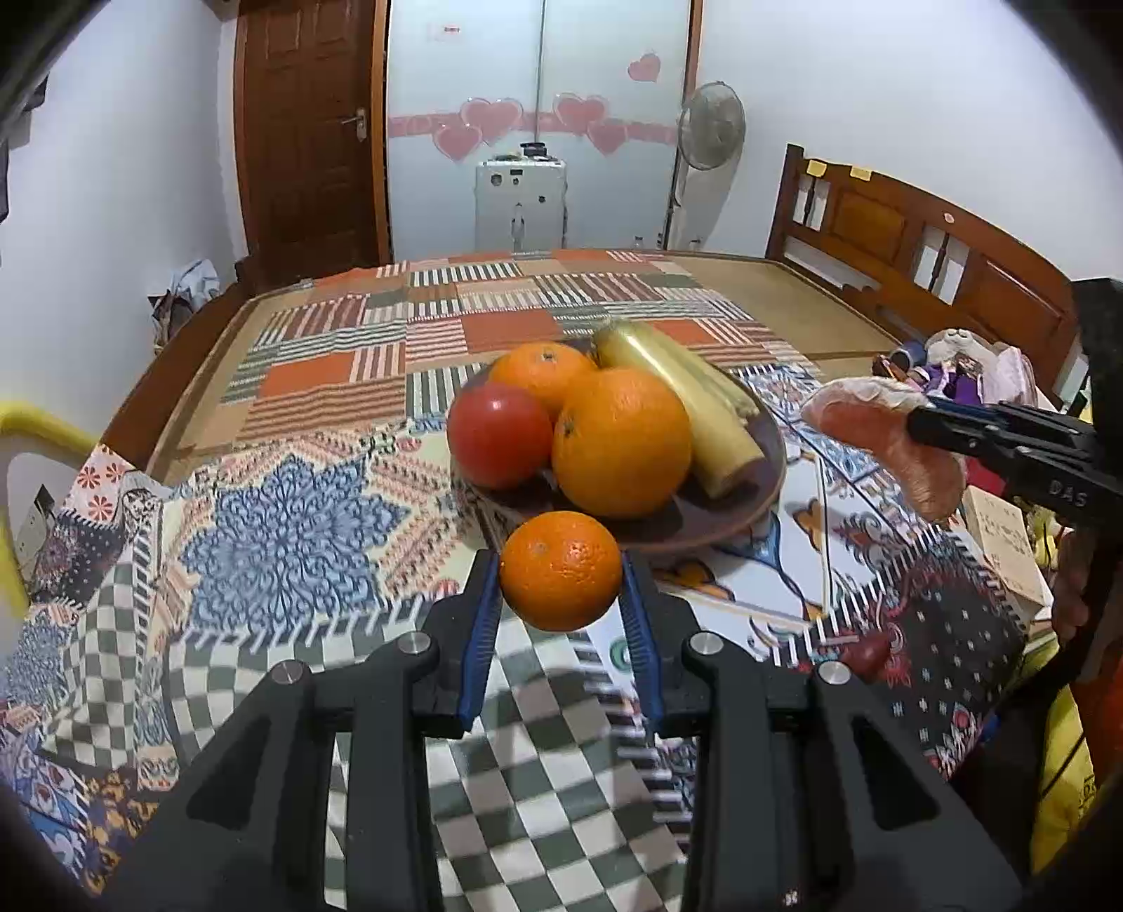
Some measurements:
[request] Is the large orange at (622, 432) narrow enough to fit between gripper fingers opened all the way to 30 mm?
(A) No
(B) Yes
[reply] (A) No
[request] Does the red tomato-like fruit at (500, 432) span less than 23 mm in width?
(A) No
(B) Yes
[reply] (A) No
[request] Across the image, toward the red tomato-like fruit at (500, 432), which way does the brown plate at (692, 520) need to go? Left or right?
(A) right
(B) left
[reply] (B) left
